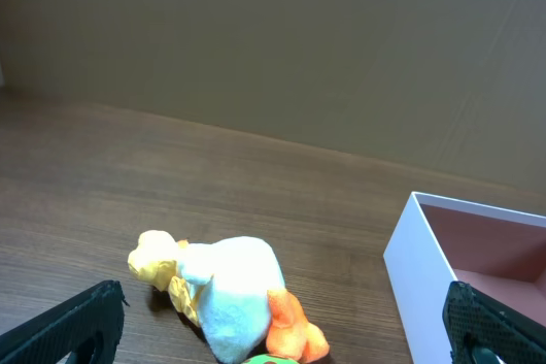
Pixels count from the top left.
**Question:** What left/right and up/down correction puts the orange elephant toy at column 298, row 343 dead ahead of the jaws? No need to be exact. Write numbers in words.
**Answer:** one centimetre to the right, fourteen centimetres down

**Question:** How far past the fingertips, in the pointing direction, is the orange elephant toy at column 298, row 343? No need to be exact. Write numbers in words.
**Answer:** nine centimetres

